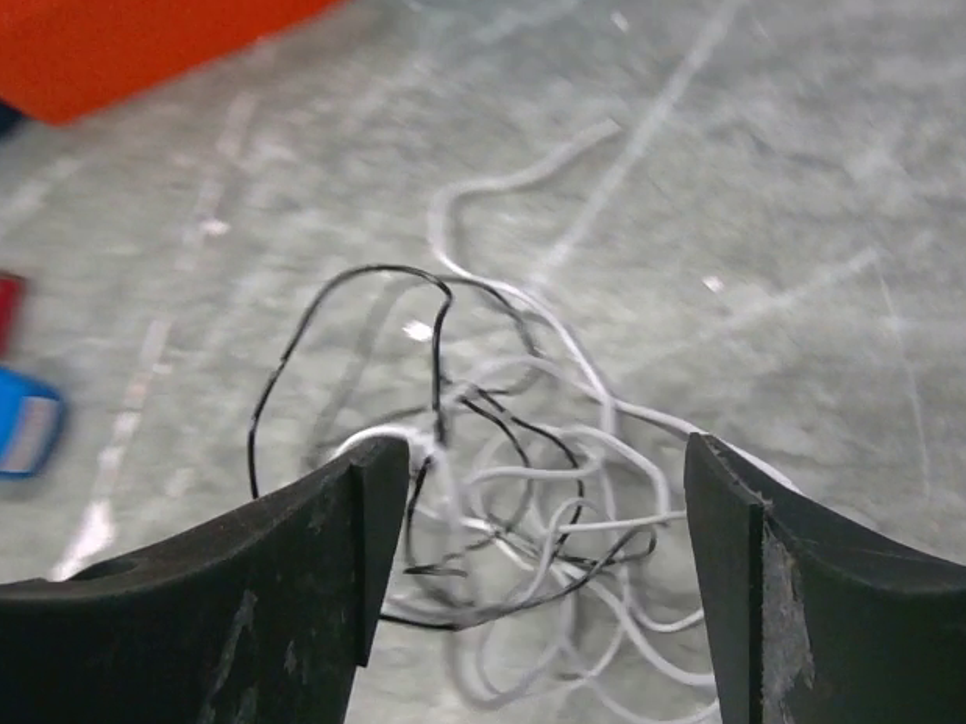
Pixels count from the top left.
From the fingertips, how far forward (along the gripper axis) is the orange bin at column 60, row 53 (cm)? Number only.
20.3
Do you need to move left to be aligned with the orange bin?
yes
